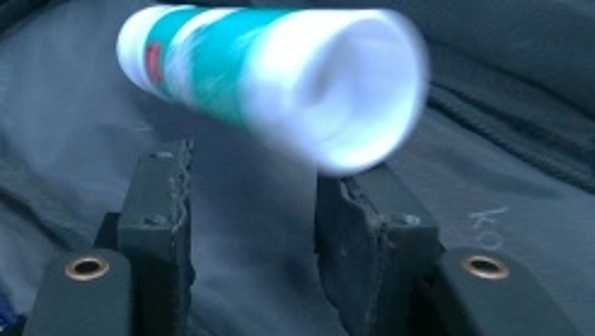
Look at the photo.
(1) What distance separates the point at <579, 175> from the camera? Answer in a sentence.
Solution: The point at <579, 175> is at a depth of 13.4 centimeters.
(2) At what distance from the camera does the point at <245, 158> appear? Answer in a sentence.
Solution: The camera sees the point at <245, 158> at a depth of 14.5 centimeters.
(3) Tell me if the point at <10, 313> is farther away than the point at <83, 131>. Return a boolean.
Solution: False
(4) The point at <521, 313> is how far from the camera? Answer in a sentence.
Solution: From where the picture was taken, the point at <521, 313> is about 6.6 centimeters away.
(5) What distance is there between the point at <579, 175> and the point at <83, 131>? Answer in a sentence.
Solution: The vector from the point at <579, 175> to the point at <83, 131> has a length of 12.9 centimeters.
